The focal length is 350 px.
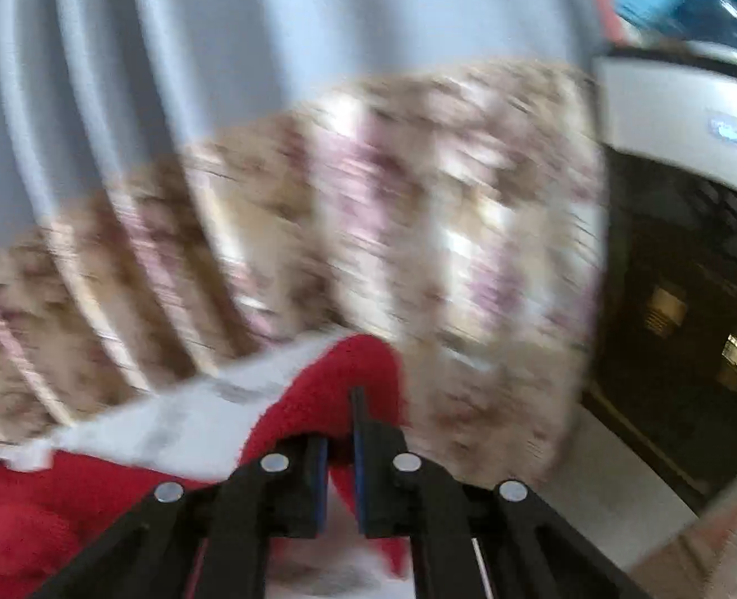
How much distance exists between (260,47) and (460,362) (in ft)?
1.59

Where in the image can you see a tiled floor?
(617,487)

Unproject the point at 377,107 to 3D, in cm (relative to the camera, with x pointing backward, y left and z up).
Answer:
(-29.8, -1.2, 18.7)

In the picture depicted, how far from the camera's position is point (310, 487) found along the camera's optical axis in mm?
74

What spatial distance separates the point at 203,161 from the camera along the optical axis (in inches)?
13.51

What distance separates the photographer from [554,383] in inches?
17.54

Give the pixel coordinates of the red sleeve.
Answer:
(338, 386)

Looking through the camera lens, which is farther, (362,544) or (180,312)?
(180,312)

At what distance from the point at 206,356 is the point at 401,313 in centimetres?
28.0

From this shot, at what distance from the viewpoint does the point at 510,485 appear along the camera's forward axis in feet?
0.22

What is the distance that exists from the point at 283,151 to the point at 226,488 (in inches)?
17.55

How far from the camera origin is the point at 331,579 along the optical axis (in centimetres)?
16.7

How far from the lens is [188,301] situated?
0.41 metres

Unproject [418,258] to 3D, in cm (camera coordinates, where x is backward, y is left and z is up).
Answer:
(-38.1, -5.6, 4.6)

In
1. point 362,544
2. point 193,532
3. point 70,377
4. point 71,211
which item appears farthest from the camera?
point 70,377

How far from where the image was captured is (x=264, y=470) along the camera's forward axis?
0.07 meters

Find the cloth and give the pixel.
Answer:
(309,402)

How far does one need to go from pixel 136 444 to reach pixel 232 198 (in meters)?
0.31

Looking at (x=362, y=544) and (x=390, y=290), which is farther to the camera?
(x=390, y=290)

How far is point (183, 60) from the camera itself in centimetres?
27.8
